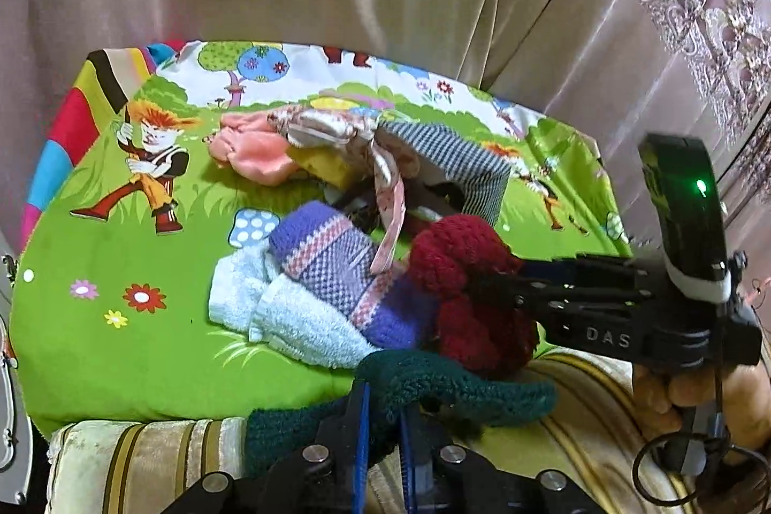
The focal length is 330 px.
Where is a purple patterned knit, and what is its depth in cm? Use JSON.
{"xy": [333, 270], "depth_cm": 21.1}
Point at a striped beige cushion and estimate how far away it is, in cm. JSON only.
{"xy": [135, 468], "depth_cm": 11.5}
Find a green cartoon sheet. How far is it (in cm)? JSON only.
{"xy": [119, 318], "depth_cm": 17.8}
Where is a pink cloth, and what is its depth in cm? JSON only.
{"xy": [252, 152], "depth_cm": 28.8}
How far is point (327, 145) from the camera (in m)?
0.24
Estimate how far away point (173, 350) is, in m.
0.19
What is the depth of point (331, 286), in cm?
20.9
